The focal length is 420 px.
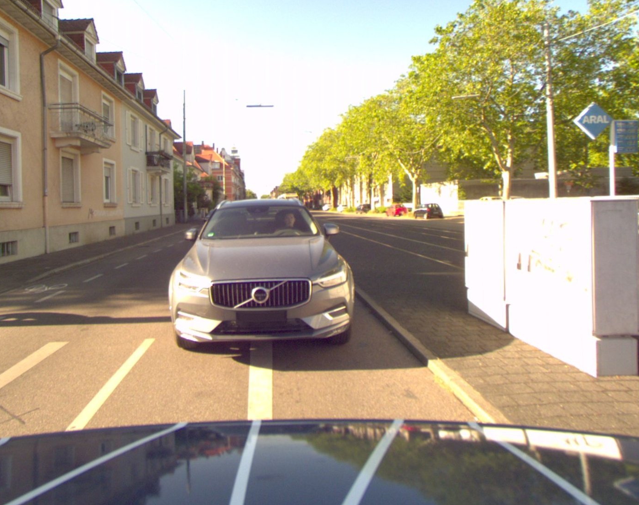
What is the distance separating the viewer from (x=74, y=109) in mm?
14884

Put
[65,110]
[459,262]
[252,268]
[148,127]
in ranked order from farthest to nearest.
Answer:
[148,127] → [65,110] → [459,262] → [252,268]

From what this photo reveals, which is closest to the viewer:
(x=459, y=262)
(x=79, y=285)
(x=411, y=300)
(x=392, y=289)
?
(x=411, y=300)

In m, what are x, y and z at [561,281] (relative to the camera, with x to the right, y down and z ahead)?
(1.97, 0.22, 3.89)

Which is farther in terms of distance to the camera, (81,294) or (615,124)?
(615,124)

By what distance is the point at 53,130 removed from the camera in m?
13.0

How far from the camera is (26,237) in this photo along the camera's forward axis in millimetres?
11654

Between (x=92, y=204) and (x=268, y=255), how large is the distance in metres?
15.1

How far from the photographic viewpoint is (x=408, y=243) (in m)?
16.1

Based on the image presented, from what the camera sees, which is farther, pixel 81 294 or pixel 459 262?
pixel 459 262

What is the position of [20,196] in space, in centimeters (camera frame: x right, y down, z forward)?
(-900, -164, 1133)

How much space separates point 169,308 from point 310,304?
1.36 m

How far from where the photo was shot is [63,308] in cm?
688

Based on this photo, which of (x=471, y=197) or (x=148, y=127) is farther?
(x=471, y=197)

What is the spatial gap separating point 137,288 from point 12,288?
2.94 meters

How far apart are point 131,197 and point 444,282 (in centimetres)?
1864

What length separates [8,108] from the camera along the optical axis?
34.7 feet

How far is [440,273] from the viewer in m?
9.69

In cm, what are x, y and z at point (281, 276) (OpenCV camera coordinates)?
(-39, 23, 407)

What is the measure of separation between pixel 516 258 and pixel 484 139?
33495 mm

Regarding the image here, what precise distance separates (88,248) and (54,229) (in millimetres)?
2294

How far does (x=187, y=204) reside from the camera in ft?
122

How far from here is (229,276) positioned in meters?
4.00
